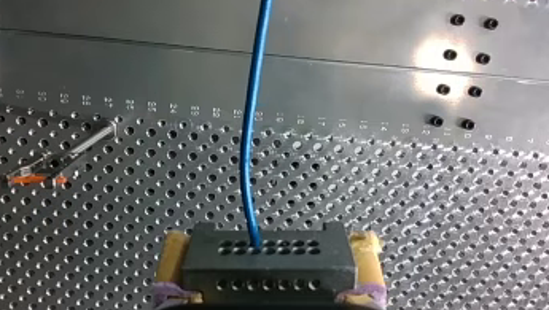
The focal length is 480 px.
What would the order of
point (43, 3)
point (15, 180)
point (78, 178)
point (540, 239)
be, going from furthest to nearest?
point (540, 239)
point (78, 178)
point (43, 3)
point (15, 180)

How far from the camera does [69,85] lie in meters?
0.439

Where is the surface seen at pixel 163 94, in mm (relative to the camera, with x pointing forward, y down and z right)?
(444, -56, -103)

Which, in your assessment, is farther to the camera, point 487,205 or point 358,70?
point 487,205

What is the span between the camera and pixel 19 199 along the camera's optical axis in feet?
1.526

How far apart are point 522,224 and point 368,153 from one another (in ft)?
0.585

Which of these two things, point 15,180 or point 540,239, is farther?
point 540,239

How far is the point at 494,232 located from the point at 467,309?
91mm

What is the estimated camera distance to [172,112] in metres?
0.449

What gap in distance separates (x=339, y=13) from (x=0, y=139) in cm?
33.6

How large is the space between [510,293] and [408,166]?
0.187 m

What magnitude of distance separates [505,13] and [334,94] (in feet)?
0.534

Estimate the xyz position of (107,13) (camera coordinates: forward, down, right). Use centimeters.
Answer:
(42.5, -12.3, -14.6)

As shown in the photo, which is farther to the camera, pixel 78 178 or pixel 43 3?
pixel 78 178

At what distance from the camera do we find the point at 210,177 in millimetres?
471

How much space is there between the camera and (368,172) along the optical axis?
47.0 cm

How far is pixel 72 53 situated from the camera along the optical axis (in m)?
0.432

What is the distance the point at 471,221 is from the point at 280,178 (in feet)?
0.653

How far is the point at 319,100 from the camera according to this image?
1.478 feet

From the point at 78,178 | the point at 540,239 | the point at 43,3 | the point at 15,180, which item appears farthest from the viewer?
the point at 540,239

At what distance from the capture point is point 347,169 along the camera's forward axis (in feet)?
1.537

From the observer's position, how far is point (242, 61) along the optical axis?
438 millimetres

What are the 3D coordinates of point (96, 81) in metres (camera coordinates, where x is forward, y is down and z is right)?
(0.439, -0.067, -0.163)
